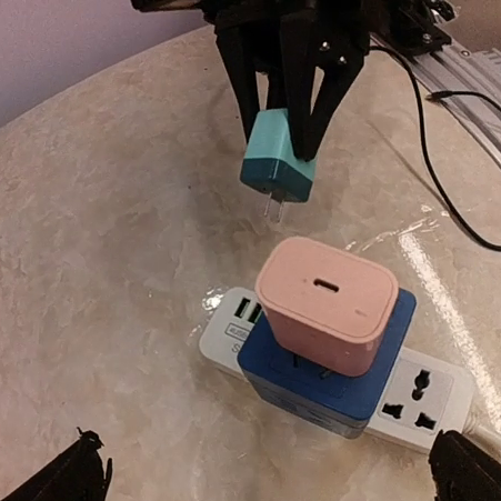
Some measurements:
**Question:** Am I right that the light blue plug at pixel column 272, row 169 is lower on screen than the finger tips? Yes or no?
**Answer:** No.

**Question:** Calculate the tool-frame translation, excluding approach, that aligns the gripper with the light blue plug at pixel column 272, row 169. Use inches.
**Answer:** The gripper should go 0.2 in right and 1.8 in up.

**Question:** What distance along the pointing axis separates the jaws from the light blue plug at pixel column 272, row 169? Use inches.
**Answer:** 5.6 in ahead.

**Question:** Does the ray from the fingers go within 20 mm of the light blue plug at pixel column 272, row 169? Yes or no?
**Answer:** No.

